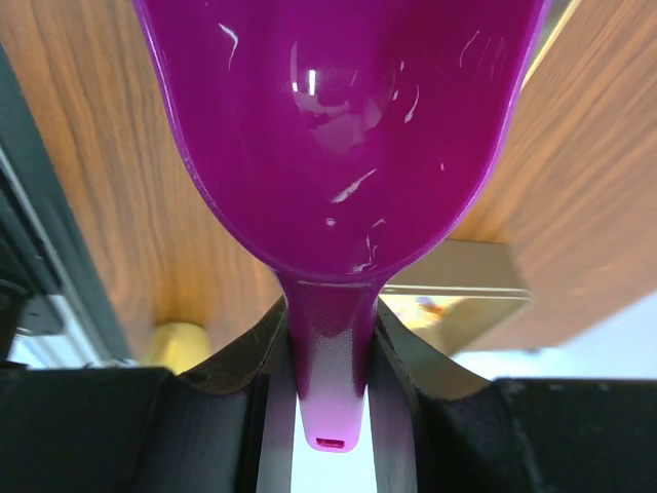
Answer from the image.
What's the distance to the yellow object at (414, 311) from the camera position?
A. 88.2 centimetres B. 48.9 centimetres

B

